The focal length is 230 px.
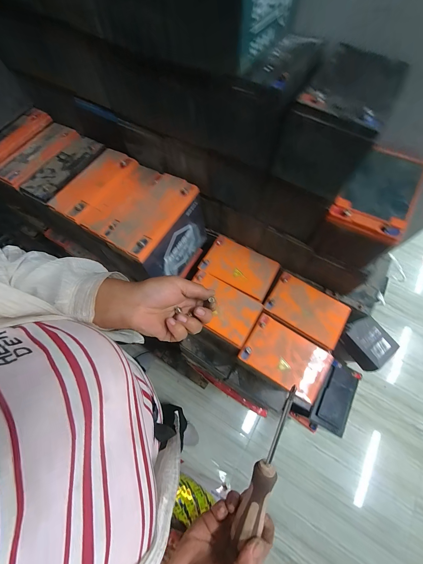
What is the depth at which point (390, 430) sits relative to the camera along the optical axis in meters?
1.31

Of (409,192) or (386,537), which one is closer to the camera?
(409,192)

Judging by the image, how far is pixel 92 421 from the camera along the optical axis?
0.682 ft

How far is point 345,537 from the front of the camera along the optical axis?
3.449 feet

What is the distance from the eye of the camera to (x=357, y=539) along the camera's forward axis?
1046 mm

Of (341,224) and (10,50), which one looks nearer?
(341,224)

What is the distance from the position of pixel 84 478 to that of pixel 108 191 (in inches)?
17.33

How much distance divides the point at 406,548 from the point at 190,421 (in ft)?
3.67

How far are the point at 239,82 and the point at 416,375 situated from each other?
1.85 metres

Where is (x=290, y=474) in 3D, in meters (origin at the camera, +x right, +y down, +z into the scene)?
(0.395, 0.957, 1.168)

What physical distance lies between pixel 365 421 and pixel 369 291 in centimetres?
118.6

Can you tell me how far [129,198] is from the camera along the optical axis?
451 millimetres

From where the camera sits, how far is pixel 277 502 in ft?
3.64

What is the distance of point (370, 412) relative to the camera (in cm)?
130.4

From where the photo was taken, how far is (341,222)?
340mm

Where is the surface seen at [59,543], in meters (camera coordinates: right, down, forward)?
(-0.105, 0.180, 0.162)

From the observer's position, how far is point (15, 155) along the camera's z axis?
0.48 meters

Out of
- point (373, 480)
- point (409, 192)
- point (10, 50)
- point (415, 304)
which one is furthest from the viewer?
point (415, 304)

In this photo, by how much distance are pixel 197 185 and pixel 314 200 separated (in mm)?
222

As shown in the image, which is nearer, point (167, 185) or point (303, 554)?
point (167, 185)

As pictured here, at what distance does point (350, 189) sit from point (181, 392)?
1325 millimetres

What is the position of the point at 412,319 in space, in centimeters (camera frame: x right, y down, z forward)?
(134.9, 25.0, 157.8)

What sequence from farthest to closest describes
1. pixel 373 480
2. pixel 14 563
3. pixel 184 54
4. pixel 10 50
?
pixel 373 480
pixel 10 50
pixel 184 54
pixel 14 563
